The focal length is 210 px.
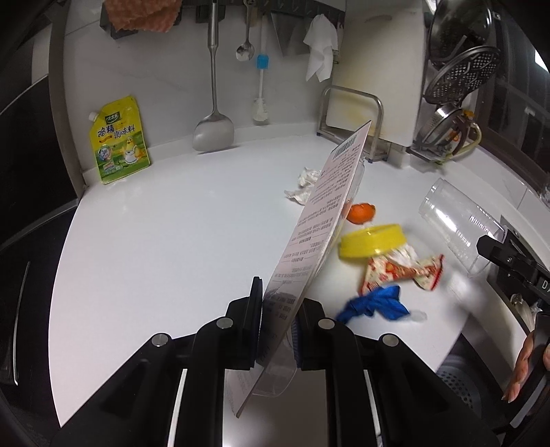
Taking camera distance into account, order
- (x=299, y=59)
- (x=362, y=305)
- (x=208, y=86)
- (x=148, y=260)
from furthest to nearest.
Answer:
1. (x=299, y=59)
2. (x=208, y=86)
3. (x=148, y=260)
4. (x=362, y=305)

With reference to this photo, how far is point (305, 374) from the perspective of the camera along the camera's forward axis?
139 millimetres

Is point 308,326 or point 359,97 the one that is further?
point 359,97

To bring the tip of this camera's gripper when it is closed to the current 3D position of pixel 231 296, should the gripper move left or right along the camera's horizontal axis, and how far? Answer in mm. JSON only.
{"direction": "left", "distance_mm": 42}

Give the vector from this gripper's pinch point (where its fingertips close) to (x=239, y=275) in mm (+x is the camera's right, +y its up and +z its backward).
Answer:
(-36, -11, -81)

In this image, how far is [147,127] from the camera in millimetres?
368

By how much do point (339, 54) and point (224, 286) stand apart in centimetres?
62.3

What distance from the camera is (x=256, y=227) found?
0.27 m

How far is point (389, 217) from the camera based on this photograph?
11.86 inches

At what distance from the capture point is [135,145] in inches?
14.18

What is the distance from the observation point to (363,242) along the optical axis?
0.19 m

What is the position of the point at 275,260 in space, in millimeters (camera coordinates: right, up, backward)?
(0, -33, -229)

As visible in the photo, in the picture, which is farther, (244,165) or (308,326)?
(244,165)

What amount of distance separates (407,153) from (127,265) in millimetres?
636

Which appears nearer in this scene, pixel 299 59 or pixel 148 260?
pixel 148 260

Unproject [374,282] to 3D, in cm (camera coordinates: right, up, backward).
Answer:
(9.5, -5.0, -18.3)

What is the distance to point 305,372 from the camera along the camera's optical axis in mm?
141

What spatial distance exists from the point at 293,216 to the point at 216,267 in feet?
0.42

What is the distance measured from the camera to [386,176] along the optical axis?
1.363 ft

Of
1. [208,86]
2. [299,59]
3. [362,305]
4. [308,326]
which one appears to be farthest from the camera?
[299,59]

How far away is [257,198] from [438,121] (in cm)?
46.2

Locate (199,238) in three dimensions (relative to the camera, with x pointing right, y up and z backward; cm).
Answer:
(-9.3, -1.0, -24.8)

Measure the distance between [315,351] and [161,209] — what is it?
0.30 meters

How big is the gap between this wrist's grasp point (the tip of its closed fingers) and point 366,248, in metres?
0.10

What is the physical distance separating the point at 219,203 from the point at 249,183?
72mm

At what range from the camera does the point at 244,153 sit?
45.5 cm

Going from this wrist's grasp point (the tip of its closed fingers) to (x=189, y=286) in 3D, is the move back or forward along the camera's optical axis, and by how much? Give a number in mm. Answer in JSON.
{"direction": "forward", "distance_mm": 66}
